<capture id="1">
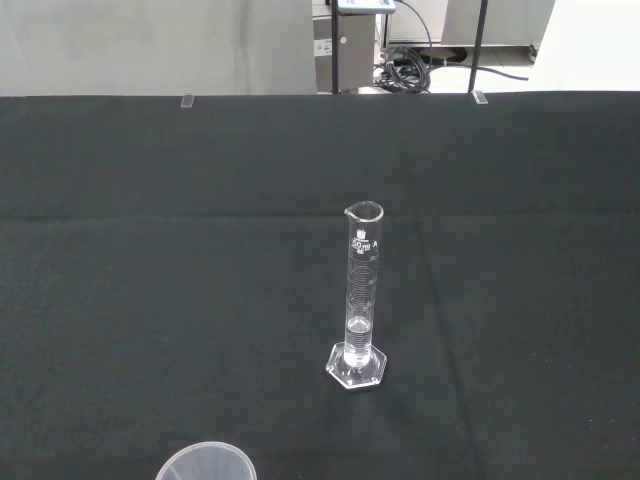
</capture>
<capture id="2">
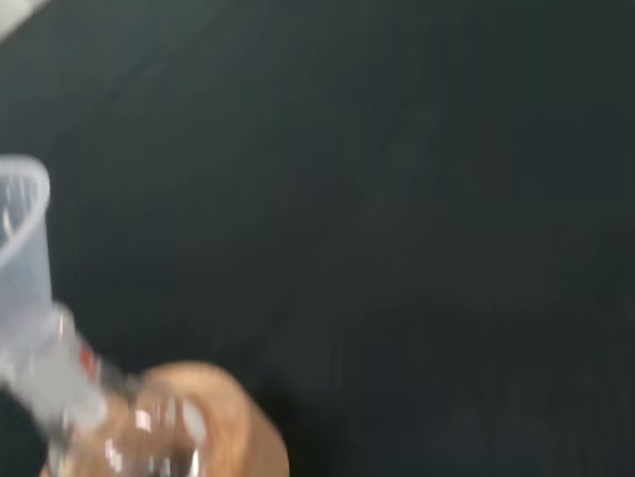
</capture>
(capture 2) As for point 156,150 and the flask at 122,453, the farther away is point 156,150.
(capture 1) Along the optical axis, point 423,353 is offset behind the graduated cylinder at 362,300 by 3.5 inches.
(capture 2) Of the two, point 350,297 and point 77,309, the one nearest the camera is point 350,297.
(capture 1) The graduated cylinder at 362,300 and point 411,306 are 6.1 inches apart.
